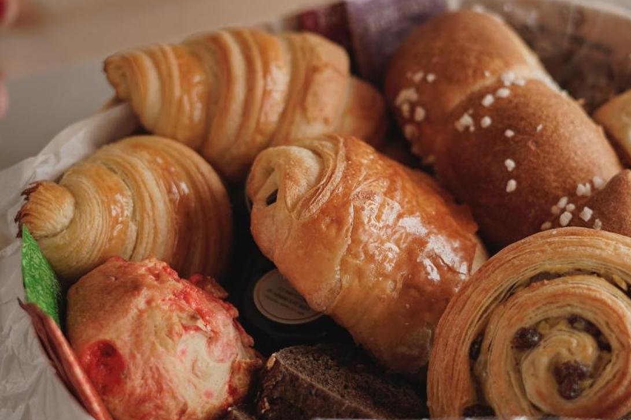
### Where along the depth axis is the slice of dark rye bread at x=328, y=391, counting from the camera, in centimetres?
54.0

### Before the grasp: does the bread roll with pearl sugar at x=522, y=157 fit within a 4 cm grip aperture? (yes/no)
No.

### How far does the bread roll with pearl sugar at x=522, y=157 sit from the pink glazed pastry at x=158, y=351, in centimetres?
17.9

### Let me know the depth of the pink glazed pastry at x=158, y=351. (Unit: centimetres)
53.9

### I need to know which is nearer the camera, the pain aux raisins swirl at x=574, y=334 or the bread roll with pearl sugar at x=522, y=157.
pain aux raisins swirl

